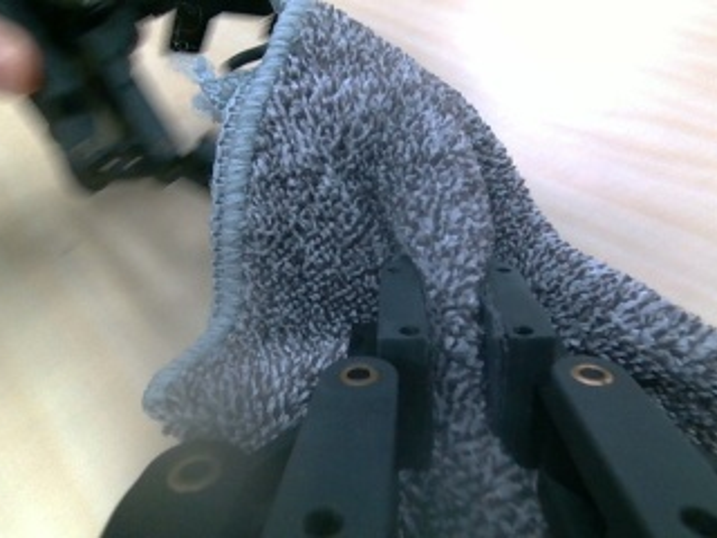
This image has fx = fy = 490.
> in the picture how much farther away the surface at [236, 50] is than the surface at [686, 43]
Approximately 3.4 inches
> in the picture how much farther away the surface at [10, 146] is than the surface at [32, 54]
Approximately 6.0 inches
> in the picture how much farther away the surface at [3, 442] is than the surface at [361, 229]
Approximately 3.6 inches
